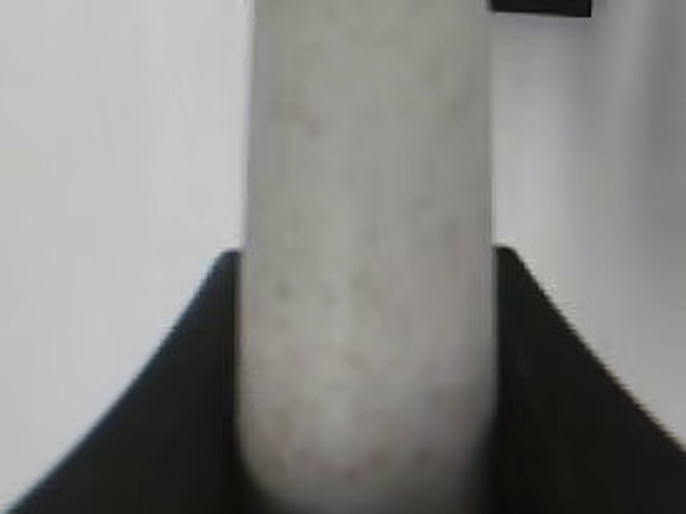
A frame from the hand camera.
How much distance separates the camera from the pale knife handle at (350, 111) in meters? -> 0.082 m
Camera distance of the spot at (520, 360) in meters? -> 0.095 m
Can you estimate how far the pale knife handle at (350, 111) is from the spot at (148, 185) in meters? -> 0.217 m
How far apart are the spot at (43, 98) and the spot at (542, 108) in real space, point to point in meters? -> 0.117 m
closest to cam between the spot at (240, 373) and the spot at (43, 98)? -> The spot at (240, 373)
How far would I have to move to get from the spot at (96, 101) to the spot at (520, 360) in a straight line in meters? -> 0.210 m
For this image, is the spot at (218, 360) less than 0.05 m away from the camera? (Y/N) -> N
